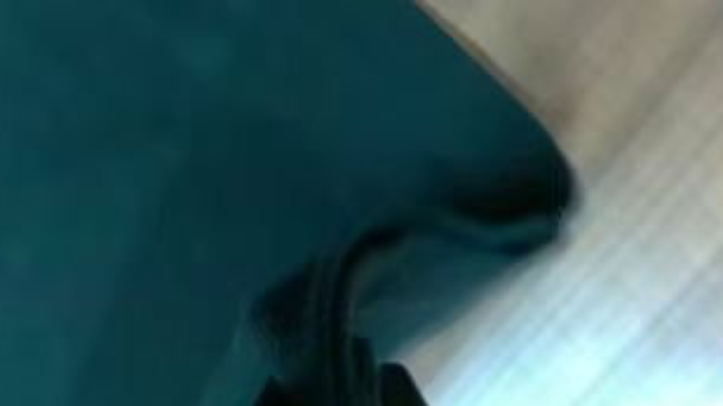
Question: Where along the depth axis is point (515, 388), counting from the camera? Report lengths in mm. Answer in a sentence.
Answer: As far as I can tell, point (515, 388) is 204 mm from the camera.

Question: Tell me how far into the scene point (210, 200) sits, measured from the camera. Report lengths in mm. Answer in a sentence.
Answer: The camera sees point (210, 200) at a depth of 223 mm.

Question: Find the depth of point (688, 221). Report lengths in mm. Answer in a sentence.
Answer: Looking through the camera, point (688, 221) is about 173 mm away.

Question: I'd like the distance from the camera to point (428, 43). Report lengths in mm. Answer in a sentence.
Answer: From the lens, point (428, 43) is about 183 mm away.

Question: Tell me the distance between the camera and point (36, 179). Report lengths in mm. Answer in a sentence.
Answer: The z-distance from the camera to point (36, 179) is 249 mm.

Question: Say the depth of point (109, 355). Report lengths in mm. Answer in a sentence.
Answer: The range from the camera to point (109, 355) is 260 mm.

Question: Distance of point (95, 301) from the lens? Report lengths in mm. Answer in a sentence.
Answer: The camera is separated from point (95, 301) by 255 mm.

